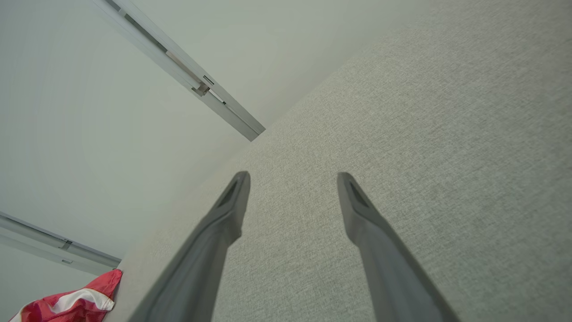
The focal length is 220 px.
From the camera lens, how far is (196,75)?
647 millimetres

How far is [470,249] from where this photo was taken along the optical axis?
127 mm

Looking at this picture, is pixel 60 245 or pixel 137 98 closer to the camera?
pixel 137 98

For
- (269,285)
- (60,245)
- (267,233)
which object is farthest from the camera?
(60,245)

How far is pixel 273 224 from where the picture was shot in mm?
245

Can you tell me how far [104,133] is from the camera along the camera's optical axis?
71.3cm

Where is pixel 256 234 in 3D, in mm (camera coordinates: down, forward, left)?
(86, 254, 34)

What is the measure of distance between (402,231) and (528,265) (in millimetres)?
65

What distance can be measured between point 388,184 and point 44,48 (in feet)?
2.922

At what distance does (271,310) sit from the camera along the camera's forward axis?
0.618ft

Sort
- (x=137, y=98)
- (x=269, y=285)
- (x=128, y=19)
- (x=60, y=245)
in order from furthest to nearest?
(x=60, y=245), (x=137, y=98), (x=128, y=19), (x=269, y=285)

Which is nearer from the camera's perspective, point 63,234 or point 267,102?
point 267,102

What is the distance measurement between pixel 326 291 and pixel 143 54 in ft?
2.355

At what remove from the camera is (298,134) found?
1.073 ft

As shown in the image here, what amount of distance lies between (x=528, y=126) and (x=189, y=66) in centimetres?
69.9

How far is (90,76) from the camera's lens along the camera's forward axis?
0.614 meters

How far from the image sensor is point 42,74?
0.595 metres

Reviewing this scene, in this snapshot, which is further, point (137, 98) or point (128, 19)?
point (137, 98)

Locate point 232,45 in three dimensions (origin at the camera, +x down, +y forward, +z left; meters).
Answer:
(-0.314, 0.609, 0.147)

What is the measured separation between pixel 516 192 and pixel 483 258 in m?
0.045

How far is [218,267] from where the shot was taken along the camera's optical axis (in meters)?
0.072

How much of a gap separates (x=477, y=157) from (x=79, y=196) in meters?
1.174

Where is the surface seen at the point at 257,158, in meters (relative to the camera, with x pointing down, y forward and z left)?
(-0.002, 0.371, 0.047)
